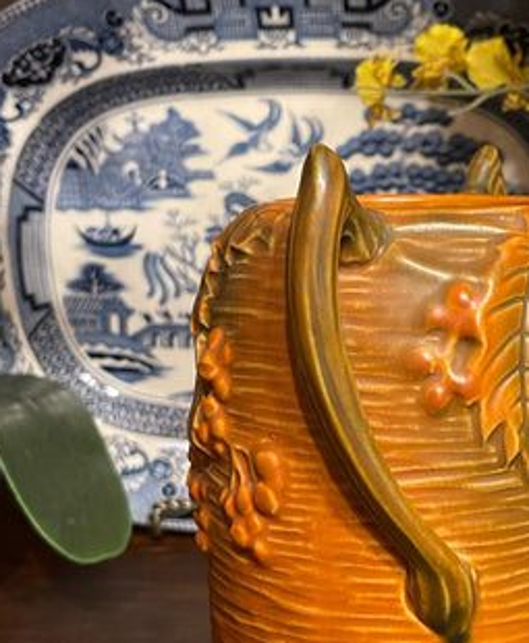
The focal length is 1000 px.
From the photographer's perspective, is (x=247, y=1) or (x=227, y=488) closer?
(x=227, y=488)

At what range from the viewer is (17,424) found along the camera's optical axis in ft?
1.78

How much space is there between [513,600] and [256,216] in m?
0.15

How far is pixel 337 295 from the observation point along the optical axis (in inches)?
11.6

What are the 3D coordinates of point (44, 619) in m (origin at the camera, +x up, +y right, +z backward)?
(-0.17, -0.13, -0.59)

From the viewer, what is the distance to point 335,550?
307 mm

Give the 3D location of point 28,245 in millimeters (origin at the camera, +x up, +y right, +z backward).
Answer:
(52, -163, -721)

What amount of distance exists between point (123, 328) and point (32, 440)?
199mm

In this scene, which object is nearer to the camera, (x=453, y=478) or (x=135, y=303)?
(x=453, y=478)

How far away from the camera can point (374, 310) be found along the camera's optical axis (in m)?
0.30

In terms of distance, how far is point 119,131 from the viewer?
71cm

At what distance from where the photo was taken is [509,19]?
66cm

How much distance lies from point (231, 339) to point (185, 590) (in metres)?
0.34

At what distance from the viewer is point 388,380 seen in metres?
0.30

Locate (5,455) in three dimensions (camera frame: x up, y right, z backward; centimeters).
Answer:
(-7, -13, -53)

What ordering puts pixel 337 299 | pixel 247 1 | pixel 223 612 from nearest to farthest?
1. pixel 337 299
2. pixel 223 612
3. pixel 247 1

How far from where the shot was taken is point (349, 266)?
30cm

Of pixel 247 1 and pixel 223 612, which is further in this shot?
pixel 247 1

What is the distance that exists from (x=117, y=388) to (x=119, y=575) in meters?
0.14

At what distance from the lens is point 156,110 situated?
0.71 meters

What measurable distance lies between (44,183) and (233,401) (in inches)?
17.1

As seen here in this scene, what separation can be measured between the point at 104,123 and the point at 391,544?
1.59 ft

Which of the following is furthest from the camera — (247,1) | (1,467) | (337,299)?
(247,1)
